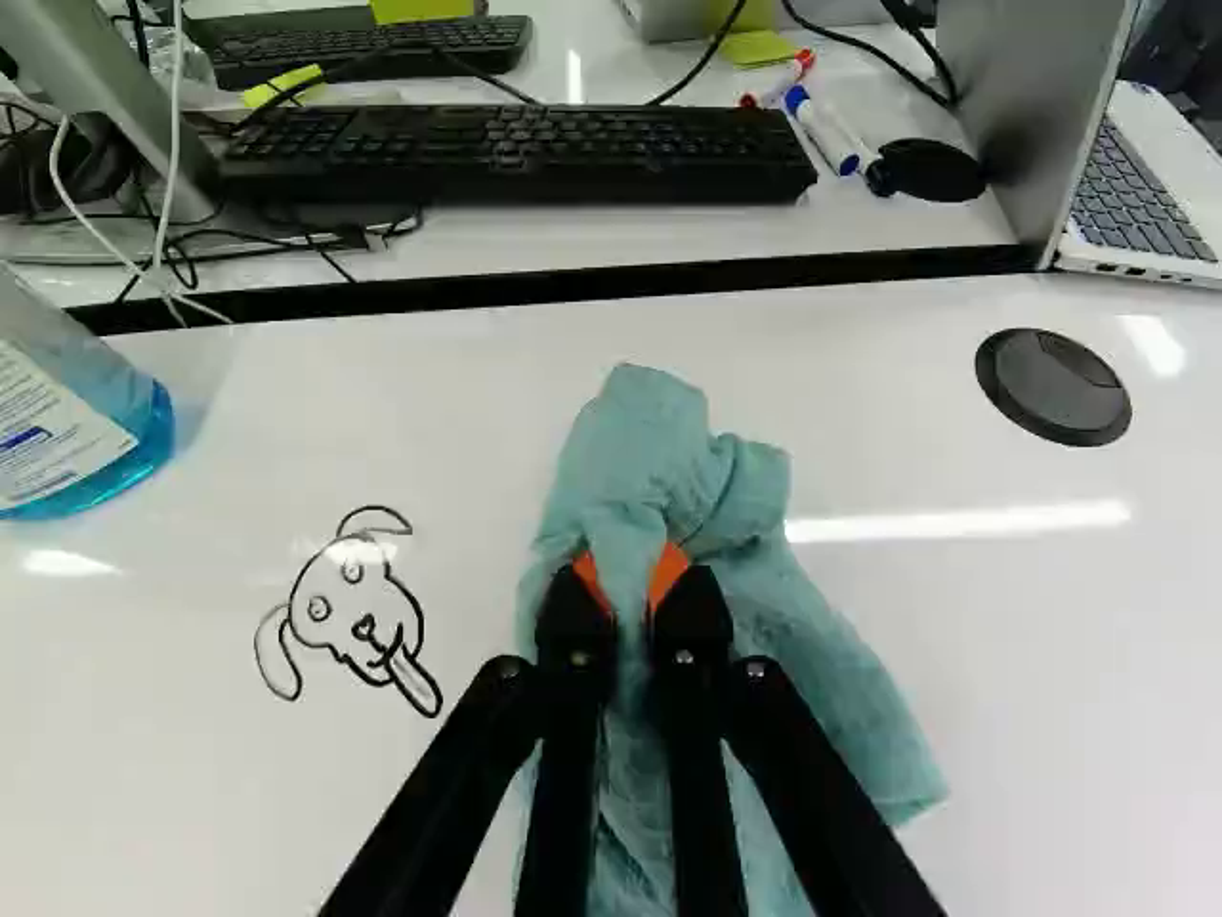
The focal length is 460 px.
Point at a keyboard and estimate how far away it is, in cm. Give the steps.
Pixel: (514, 155)
Opposite edges: (224, 153), (804, 153)
Apparent size = 804 - 224 = 580 px
Real size ~ 42.4 cm
Distance = focal length * real size / apparent size = 460 * 42.4 / 580 = 33.6 cm
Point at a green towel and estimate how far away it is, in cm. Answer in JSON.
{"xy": [661, 449], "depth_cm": 16.6}
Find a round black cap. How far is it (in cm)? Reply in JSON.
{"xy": [1051, 384], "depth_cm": 27.2}
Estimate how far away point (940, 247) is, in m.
0.327
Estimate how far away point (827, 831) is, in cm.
8.7
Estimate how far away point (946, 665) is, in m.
0.202
